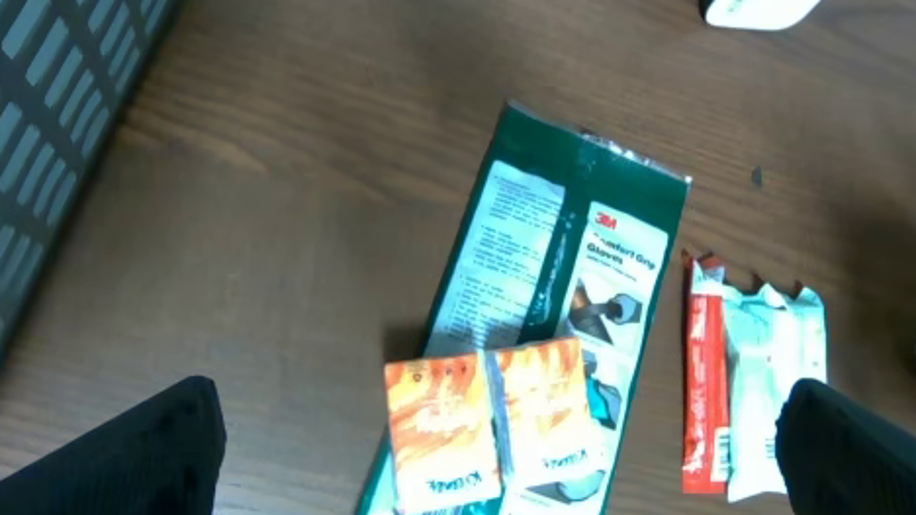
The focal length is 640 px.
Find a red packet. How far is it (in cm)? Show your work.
Position in the image: (707, 443)
Endpoints: (706, 257), (706, 492)
Size in pixels = 492 - 257 = 235 px
True size ≈ 14.8 cm
Distance from the camera = focal length · true size / size in pixels = 640 · 14.8 / 235 = 40.3 cm
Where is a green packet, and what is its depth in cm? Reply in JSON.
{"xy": [554, 273], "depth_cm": 40.2}
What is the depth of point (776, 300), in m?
0.424
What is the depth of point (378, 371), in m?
0.368
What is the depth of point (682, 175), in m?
0.457
